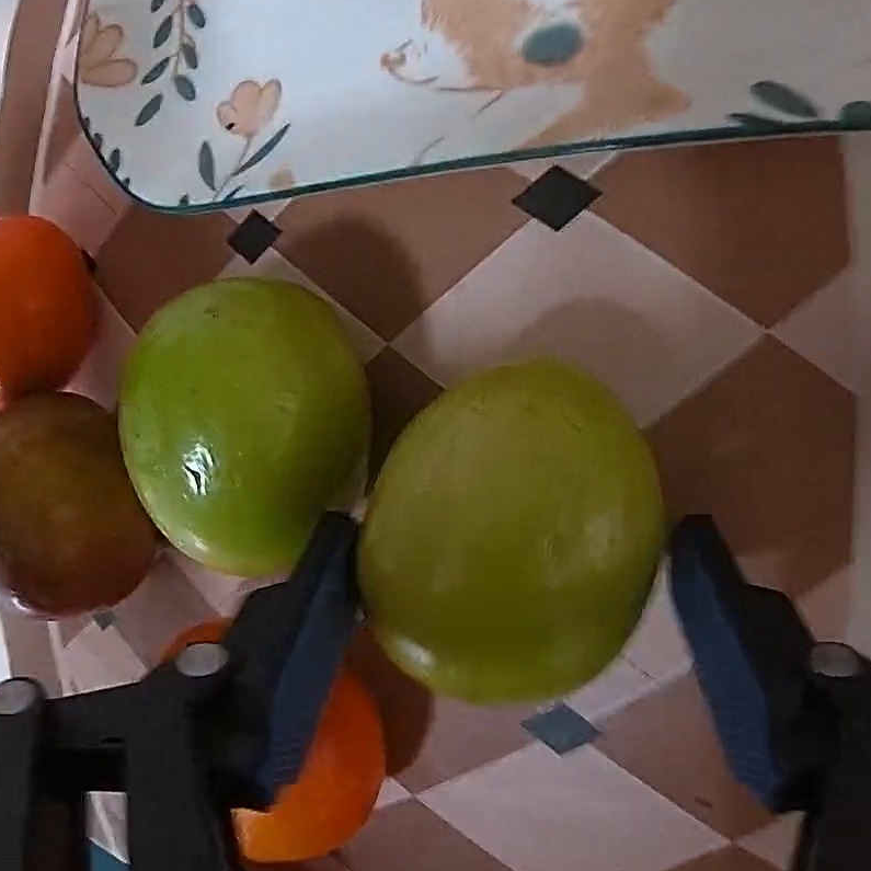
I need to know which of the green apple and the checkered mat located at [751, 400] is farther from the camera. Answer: checkered mat
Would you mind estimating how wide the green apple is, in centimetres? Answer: 4.7
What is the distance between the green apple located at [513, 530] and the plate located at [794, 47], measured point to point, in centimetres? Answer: 10.3
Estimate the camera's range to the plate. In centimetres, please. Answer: 11.5
